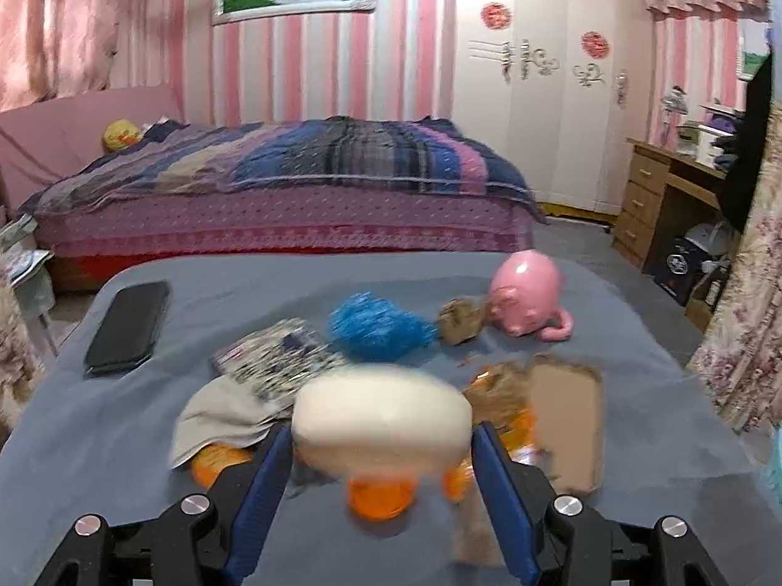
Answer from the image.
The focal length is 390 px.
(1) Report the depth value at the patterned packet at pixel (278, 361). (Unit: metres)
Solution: ~0.322 metres
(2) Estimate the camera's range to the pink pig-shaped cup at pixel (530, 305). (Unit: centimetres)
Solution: ~36.4 centimetres
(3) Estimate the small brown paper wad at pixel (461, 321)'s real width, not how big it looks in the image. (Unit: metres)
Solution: ~0.052 metres
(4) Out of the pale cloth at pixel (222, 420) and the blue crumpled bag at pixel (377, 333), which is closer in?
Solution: The pale cloth
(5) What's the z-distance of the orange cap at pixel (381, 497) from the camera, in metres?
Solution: ~0.230 metres
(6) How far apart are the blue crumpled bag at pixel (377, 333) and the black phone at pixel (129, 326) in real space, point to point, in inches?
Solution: ~10.8 inches
